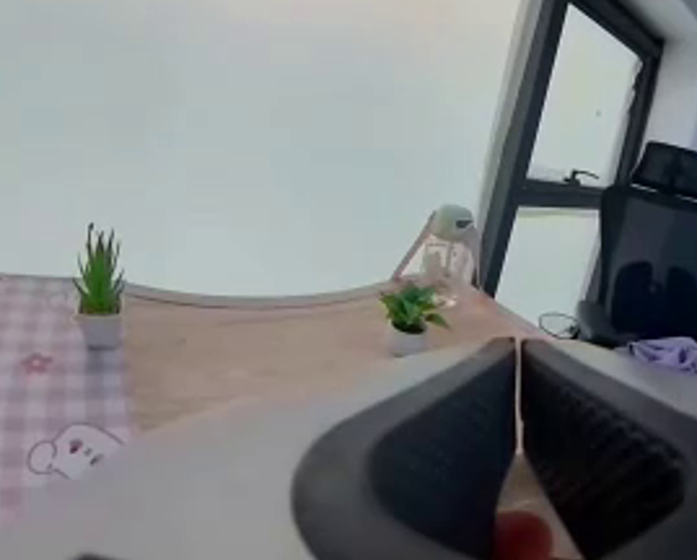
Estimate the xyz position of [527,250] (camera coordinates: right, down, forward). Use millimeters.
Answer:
(695, -93, 1469)

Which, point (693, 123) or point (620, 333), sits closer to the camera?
point (620, 333)

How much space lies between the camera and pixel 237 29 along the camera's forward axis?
77.5 centimetres

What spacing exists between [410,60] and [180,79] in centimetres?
57.1

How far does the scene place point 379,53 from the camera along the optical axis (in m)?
0.903

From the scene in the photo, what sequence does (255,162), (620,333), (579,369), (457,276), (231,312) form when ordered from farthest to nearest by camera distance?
(620,333) → (255,162) → (457,276) → (231,312) → (579,369)

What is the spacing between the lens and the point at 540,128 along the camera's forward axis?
122.2 centimetres

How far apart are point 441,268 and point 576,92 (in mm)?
1107

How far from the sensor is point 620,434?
0.068 m

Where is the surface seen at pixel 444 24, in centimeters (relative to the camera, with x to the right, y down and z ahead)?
(22.4, -70.6, 92.5)

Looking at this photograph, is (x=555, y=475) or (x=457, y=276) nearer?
(x=555, y=475)

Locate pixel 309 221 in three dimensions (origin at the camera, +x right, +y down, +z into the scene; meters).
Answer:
(-0.101, -0.145, 1.052)

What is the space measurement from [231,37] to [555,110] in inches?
44.30

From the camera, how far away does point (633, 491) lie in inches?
2.57

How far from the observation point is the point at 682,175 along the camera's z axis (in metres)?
0.956

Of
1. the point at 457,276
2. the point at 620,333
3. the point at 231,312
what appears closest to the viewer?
the point at 231,312

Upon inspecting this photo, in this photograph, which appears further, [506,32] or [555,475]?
[506,32]

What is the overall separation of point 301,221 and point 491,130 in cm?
66.7

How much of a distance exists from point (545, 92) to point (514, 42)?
0.672 ft

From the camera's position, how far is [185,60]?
775 millimetres

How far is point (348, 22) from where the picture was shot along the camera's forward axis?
840mm

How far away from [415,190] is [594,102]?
0.946 meters

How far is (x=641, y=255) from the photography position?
1.051 metres
